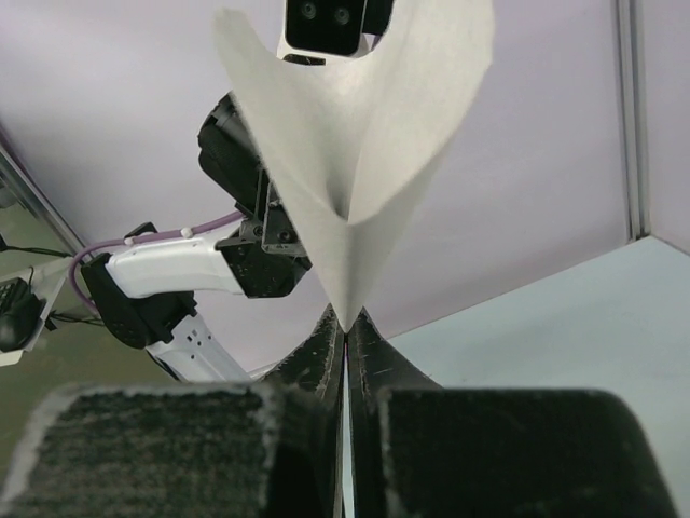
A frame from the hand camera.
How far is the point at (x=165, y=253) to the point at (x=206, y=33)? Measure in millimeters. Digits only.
413
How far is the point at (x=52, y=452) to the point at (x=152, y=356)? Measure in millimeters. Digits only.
554
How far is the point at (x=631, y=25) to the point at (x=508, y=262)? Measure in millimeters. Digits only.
463
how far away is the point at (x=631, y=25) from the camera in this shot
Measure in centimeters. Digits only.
69
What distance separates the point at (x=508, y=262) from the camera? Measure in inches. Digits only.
36
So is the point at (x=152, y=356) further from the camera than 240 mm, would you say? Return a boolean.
true
